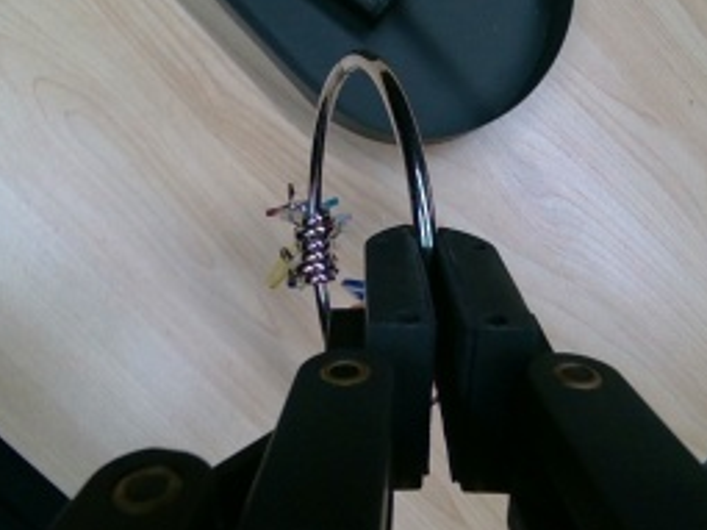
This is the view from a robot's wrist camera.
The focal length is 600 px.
(1) I'd like the distance from the camera to pixel <203, 295>. Answer in a sentence.
Solution: The camera is 31.3 cm from pixel <203, 295>.
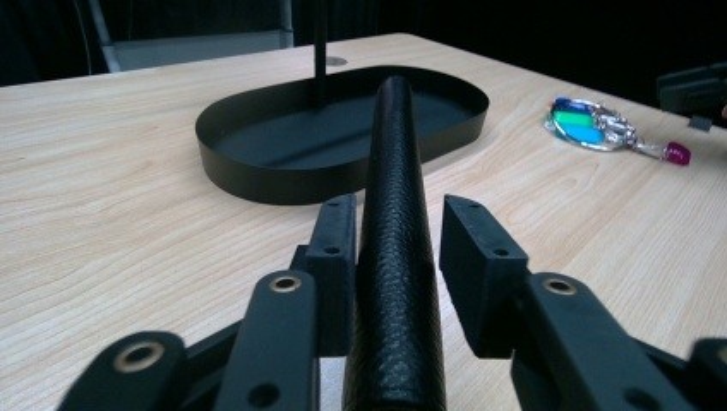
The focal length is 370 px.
(2) I'd like the distance from the camera to the wallet at <395, 154>. Answer in a sentence.
Solution: The camera is 16.6 cm from the wallet at <395, 154>.
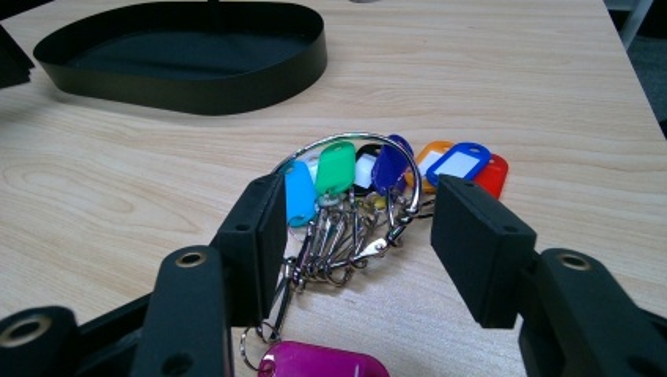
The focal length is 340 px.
(3) I'd like the distance from the camera to pixel <450, 245>. Answer in a sentence.
Solution: The camera is 9.2 cm from pixel <450, 245>.
